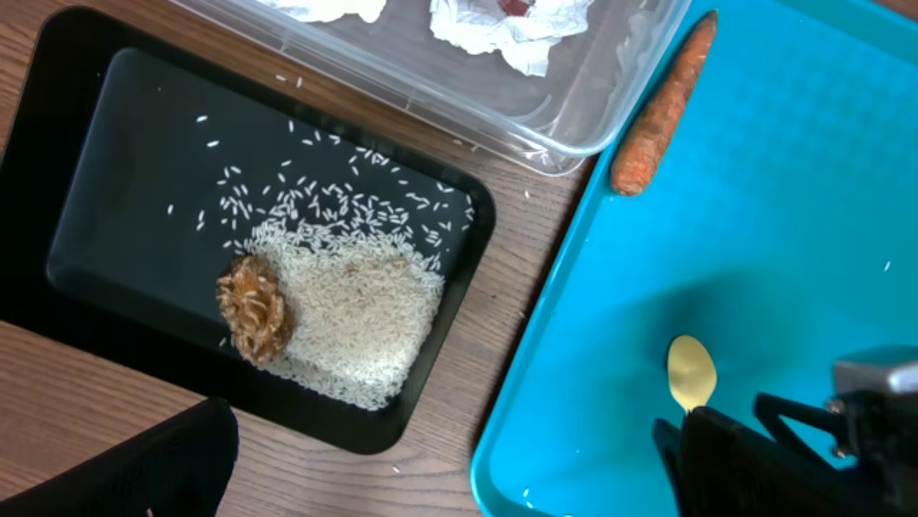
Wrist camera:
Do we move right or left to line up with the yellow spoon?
Right
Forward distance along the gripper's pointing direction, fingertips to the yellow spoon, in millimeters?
About 192 millimetres
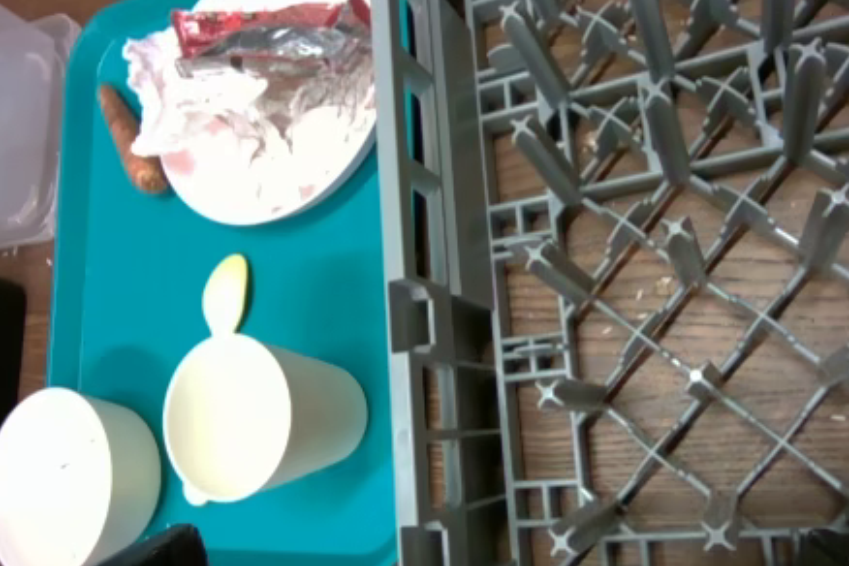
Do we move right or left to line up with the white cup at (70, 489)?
Left
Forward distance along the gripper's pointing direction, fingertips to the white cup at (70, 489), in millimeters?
About 261 millimetres
